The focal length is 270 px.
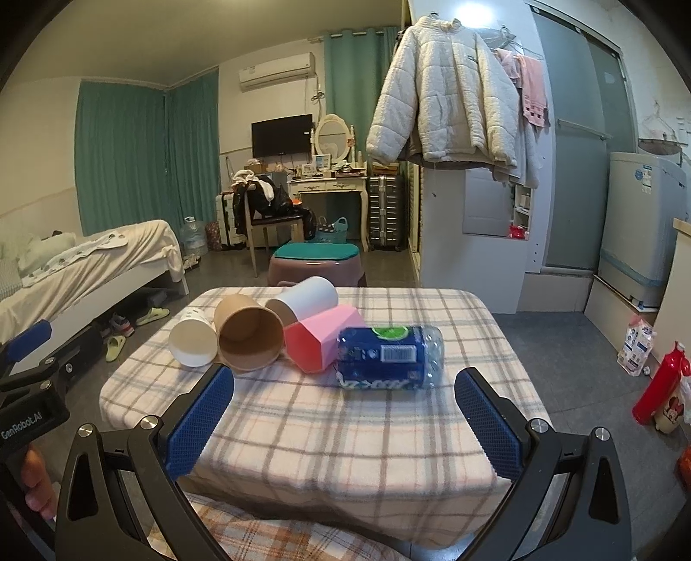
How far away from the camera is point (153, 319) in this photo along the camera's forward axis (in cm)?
139.6

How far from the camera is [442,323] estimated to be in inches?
15.51

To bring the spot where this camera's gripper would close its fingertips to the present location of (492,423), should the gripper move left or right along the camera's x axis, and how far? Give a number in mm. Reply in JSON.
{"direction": "right", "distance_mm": 47}

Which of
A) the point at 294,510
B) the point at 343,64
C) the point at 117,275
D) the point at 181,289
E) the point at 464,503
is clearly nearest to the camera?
the point at 464,503

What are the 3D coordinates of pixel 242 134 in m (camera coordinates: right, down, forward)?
(-1.222, -1.846, 2.600)

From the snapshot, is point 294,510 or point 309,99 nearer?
point 294,510

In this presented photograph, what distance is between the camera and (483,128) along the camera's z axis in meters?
0.808

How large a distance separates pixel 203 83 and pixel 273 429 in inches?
159.06

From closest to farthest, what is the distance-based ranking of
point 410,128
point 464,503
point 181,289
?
point 464,503
point 410,128
point 181,289

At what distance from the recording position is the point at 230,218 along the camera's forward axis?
8.694 ft

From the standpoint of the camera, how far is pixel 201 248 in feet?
8.795

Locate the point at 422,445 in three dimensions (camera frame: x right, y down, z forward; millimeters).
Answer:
(70, 143, 206)

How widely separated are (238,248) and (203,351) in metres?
2.759

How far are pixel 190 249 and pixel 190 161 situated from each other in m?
1.405

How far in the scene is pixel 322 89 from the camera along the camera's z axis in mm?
2261

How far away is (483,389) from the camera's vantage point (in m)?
0.082

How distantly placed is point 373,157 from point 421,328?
0.856m

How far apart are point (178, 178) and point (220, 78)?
1.521m

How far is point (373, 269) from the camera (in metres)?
2.062

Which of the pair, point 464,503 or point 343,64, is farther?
point 343,64

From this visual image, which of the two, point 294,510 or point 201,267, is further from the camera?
point 201,267

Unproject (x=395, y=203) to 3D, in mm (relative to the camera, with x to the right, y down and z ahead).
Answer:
(446, -769, 2268)

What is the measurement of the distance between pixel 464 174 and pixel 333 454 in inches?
48.93

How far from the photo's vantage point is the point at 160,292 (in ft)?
5.373

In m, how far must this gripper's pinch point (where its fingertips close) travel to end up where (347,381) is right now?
0.140

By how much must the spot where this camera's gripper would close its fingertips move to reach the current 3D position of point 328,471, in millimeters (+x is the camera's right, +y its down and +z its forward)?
(-15, 118, 59)

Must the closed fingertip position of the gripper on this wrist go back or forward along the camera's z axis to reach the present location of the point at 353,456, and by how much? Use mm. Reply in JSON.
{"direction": "forward", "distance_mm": 73}
